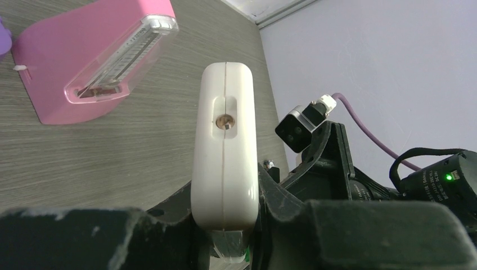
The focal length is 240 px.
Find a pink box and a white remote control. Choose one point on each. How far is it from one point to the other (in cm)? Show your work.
Pink box: pixel (96, 62), depth: about 23.4 cm
White remote control: pixel (225, 140), depth: about 6.4 cm
Difference across the image: about 15.3 cm
Depth difference = 23.4 - 6.4 = 17.0 cm
Total distance = sqrt(difference across the image^2 + depth difference^2) = sqrt(15.3^2 + 17.0^2) = 22.9 cm
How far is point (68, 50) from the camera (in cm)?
24.1
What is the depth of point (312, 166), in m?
0.18
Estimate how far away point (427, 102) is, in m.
0.66
